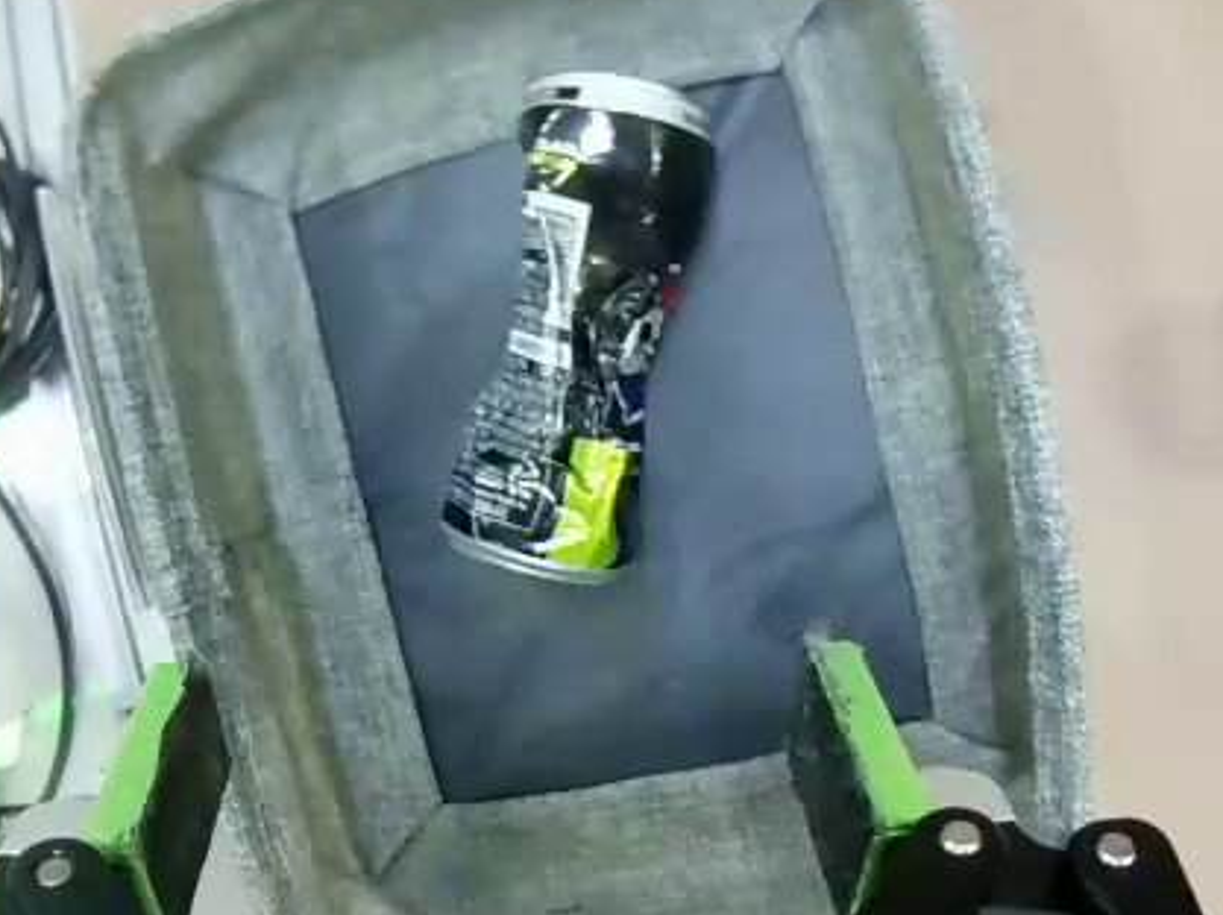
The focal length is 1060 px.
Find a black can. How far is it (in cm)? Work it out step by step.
Pixel: (623, 159)
Edge pixels: (532, 570), (632, 78)
Size in pixels = √((632 − 532)² + (570 − 78)²) = 502 px
Real size ≈ 12.7 cm
Depth = focal length × real size ÷ size in pixels = 1060 × 12.7 ÷ 502 = 26.8 cm
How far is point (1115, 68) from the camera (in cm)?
27.4
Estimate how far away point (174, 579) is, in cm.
27.1
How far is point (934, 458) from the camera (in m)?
0.285
